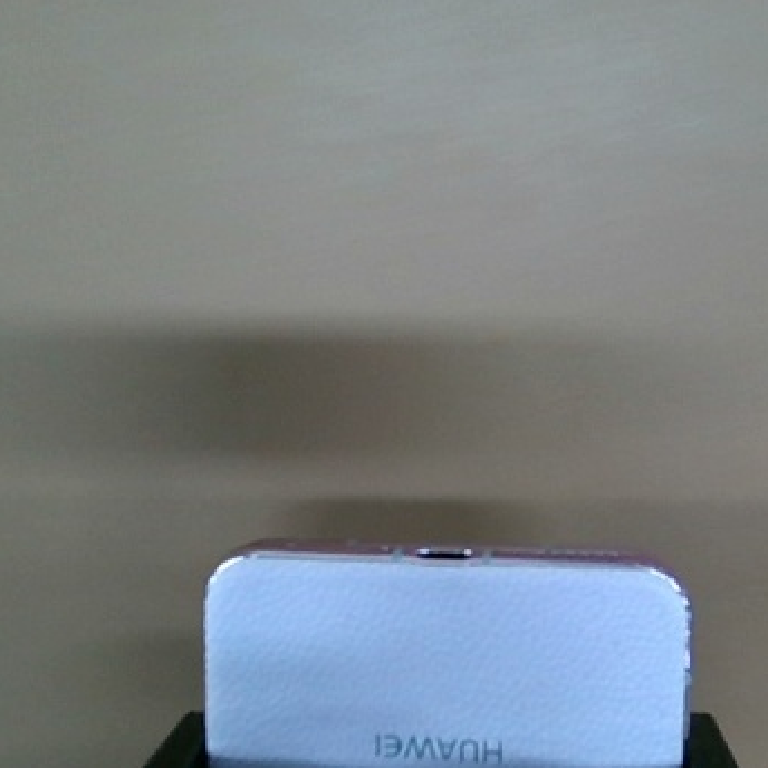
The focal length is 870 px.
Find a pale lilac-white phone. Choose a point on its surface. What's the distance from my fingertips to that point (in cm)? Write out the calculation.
Where the fingertips would meet: pixel (448, 743), depth ~ 16.4 cm
Pale lilac-white phone: pixel (447, 724), depth ~ 12.6 cm
Ahead = object depth - fingertip depth = 12.6 - 16.4 = -3.8 cm
Right of the fingertips ~ 0.2 cm
Down from the fingertips ~ -1.7 cm
Straight-line distance = sqrt(ahead**2 + right**2 + down**2) = sqrt((-3.8)**2 + 0.2**2 + (-1.7)**2) = 4.2 cm
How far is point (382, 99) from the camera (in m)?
0.186
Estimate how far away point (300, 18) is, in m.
0.181
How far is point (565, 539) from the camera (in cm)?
21.1
